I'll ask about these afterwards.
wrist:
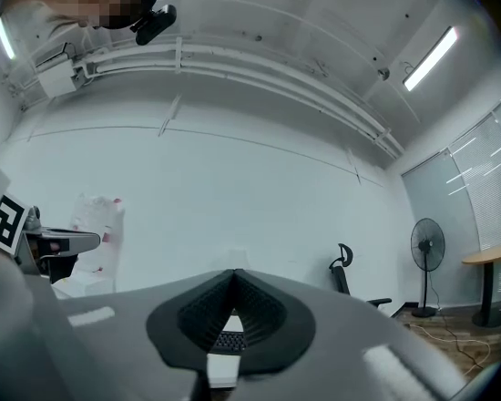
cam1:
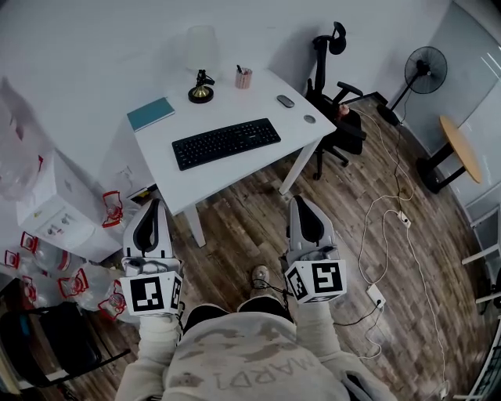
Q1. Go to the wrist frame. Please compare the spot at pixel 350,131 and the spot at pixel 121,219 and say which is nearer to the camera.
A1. the spot at pixel 121,219

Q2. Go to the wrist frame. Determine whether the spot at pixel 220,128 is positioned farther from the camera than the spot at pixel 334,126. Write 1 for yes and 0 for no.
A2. 0

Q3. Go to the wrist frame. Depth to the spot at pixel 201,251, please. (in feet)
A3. 2.8 feet

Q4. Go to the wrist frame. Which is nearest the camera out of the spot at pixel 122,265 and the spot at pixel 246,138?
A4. the spot at pixel 122,265

